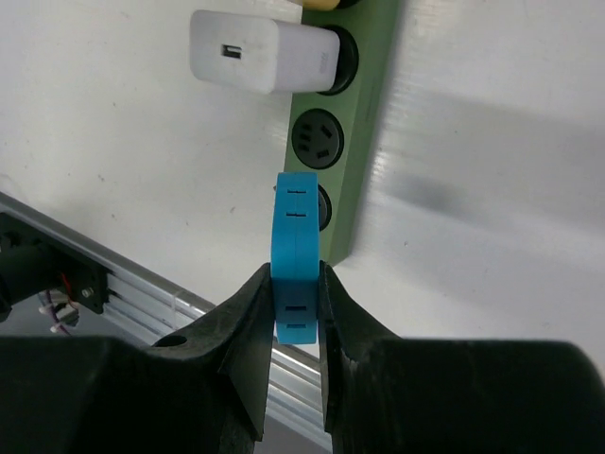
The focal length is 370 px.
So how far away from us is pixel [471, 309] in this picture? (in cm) About 25.1 cm
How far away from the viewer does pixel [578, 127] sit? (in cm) About 19.1 cm
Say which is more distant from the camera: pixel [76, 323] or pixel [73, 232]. Pixel [76, 323]
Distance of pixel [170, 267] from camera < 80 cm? Yep
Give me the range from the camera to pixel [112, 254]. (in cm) About 41.8 cm
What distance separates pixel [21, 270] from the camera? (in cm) About 41.9 cm
